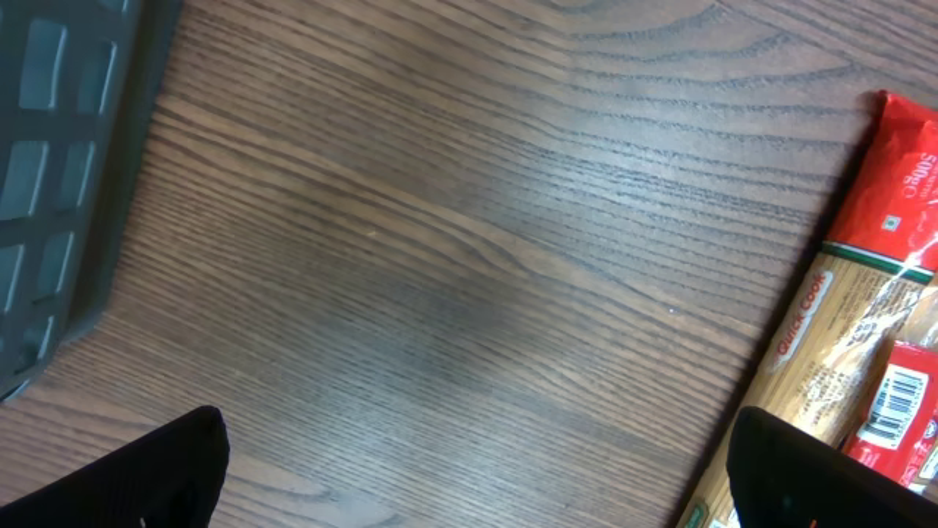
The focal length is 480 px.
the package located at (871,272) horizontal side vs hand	right
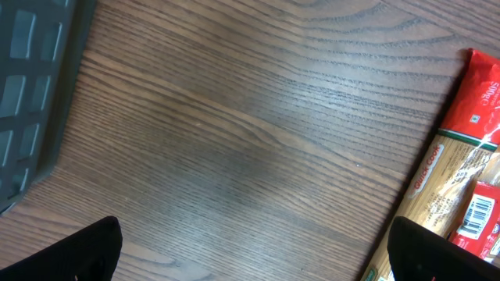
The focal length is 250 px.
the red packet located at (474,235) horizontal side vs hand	right
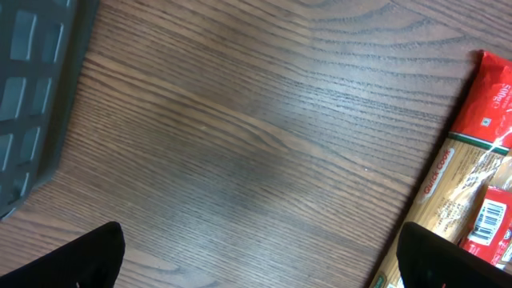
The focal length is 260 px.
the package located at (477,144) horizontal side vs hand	right
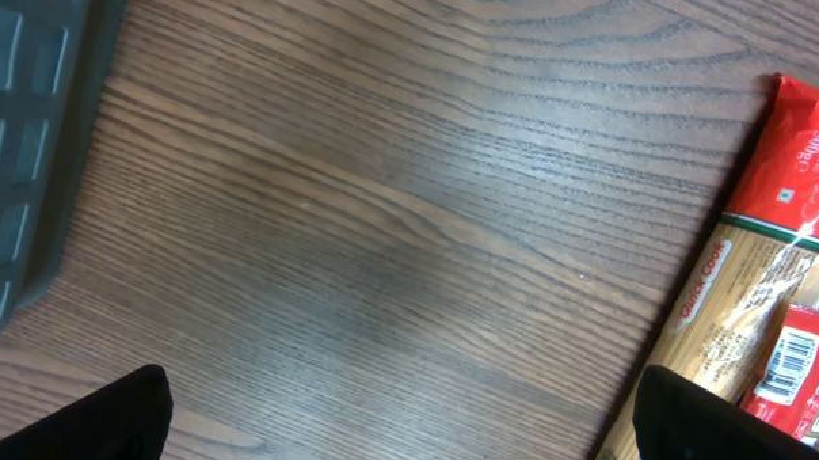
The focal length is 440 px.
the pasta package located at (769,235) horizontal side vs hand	right
